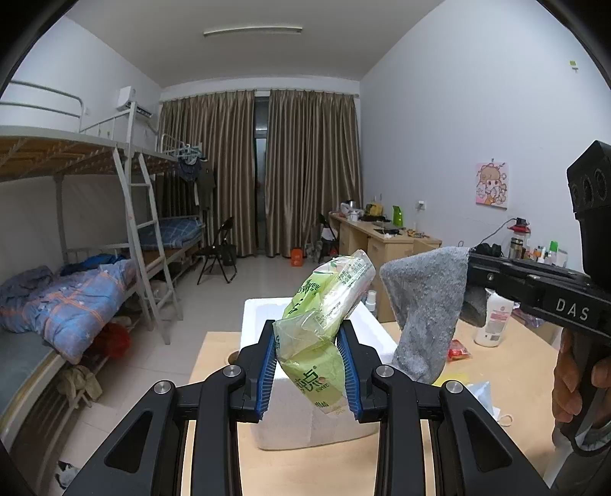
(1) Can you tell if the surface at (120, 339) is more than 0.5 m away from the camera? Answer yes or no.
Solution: Yes.
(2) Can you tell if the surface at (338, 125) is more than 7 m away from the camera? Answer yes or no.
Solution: No.
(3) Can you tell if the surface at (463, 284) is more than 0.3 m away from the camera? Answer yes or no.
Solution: No.
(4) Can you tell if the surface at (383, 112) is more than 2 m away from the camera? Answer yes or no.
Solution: Yes.
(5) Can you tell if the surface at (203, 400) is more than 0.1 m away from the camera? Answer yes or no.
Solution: No.
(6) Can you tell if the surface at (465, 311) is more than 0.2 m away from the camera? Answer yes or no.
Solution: No.
